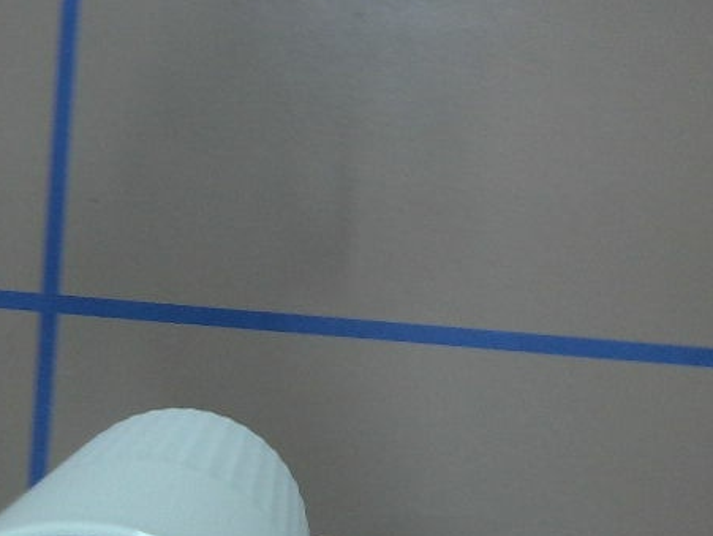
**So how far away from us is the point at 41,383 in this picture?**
38.1 centimeters

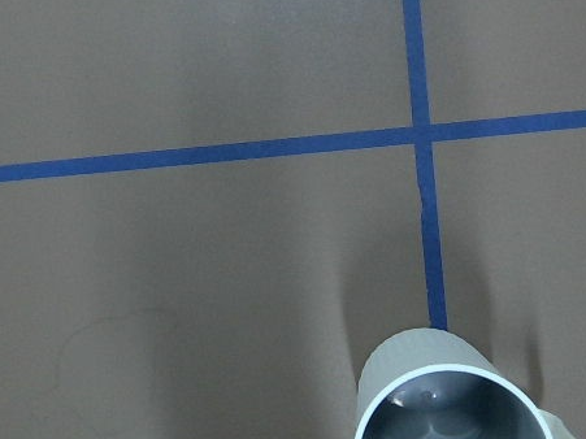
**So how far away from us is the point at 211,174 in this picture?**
36.1 centimeters

